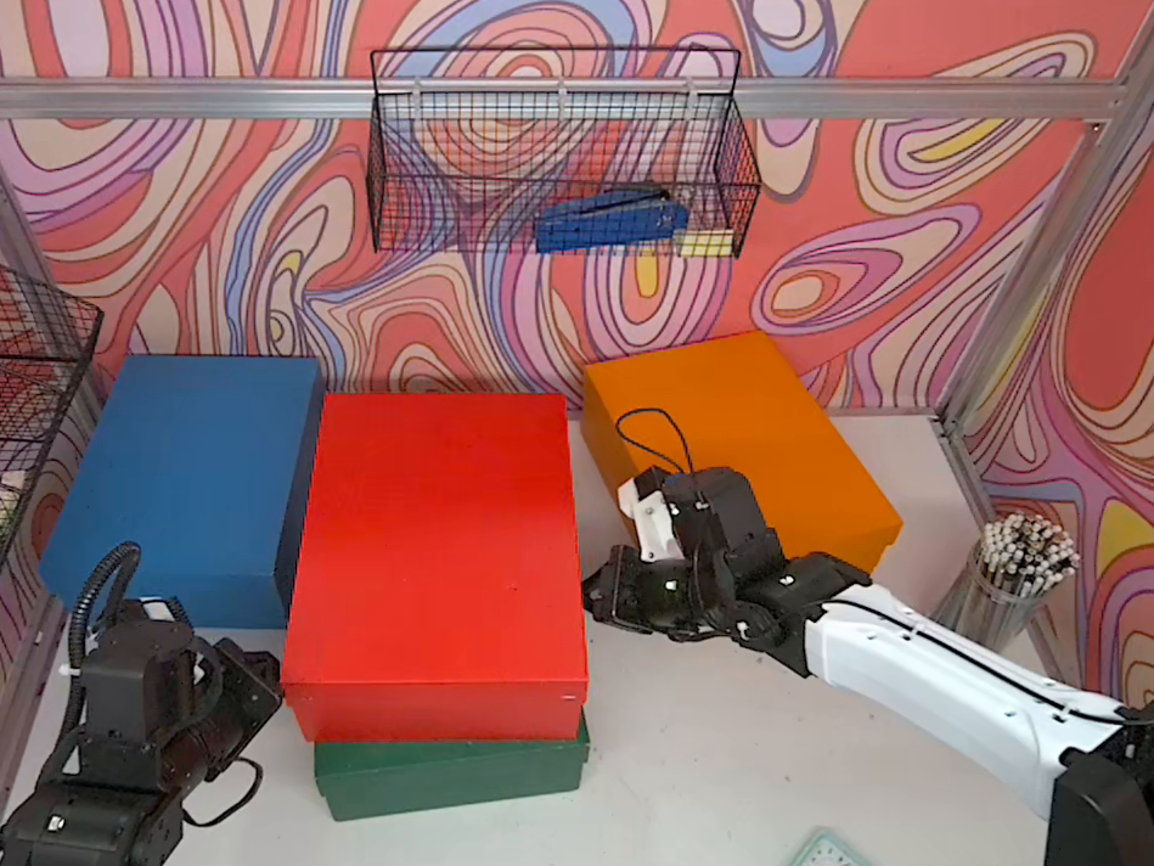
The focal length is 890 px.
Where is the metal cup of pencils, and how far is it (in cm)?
(1020, 557), 85.5 cm
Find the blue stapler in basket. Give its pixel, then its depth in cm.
(652, 211), 87.2 cm
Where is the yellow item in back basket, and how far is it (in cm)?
(694, 242), 85.6 cm
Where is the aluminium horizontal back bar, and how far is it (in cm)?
(1053, 101), 91.7 cm
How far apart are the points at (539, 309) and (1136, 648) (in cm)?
76.2
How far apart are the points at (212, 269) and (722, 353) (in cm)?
65.3
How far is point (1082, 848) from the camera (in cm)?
44.8
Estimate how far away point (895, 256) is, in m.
1.09
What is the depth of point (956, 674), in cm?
52.6
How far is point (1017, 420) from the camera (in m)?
1.14
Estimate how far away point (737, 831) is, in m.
0.88
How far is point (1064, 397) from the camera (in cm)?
103.6
